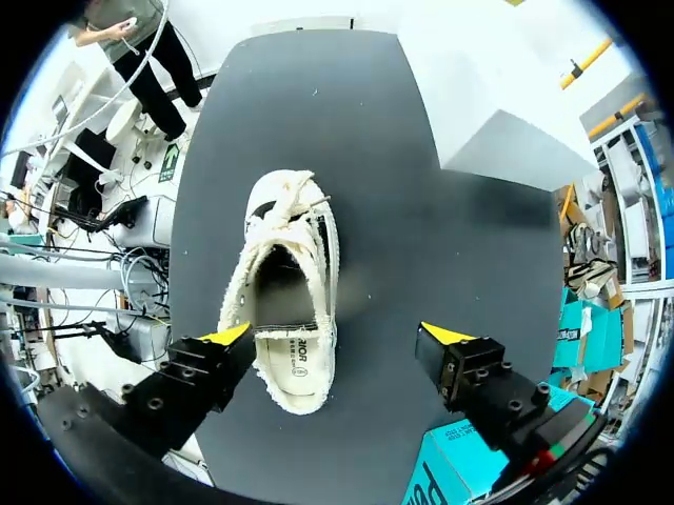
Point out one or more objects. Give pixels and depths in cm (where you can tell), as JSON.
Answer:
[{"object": "pale insole", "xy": [295, 367], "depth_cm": 22.0}, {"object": "teal shoebox", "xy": [463, 467]}, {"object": "shoe", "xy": [285, 295], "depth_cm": 24.7}]

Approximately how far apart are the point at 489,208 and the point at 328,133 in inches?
10.12

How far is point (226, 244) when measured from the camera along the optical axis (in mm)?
254

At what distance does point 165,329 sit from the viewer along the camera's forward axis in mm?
728

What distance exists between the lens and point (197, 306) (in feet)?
0.80

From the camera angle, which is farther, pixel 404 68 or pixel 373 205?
pixel 404 68

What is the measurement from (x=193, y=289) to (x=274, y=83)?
348mm

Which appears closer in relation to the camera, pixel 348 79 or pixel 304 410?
pixel 304 410

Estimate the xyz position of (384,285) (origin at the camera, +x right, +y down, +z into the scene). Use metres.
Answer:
(0.054, 0.041, 0.255)

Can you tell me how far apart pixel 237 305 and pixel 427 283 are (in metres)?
0.21

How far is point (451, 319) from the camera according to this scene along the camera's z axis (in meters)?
0.25

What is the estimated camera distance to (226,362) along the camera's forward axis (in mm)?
85

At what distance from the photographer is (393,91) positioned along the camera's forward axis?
0.939 ft

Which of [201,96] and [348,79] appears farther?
[201,96]

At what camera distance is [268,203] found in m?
0.20

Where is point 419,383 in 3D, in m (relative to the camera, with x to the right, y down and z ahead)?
(0.107, 0.175, 0.239)

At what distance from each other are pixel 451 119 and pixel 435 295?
0.23 meters

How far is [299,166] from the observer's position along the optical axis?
0.876ft
